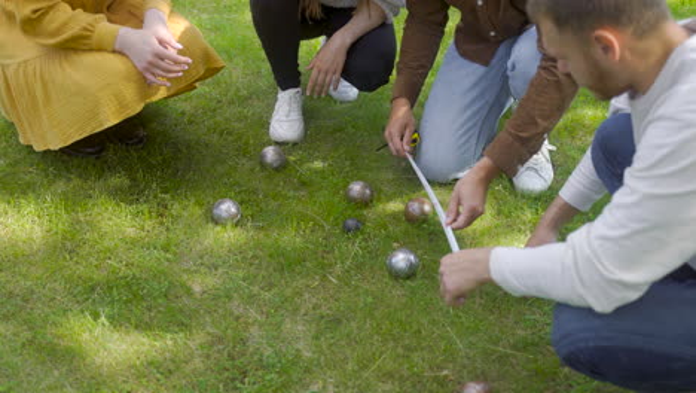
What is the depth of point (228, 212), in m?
3.078
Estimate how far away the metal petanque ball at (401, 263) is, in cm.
283.0
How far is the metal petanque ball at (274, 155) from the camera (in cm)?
346.1
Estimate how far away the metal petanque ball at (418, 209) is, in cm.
310.9
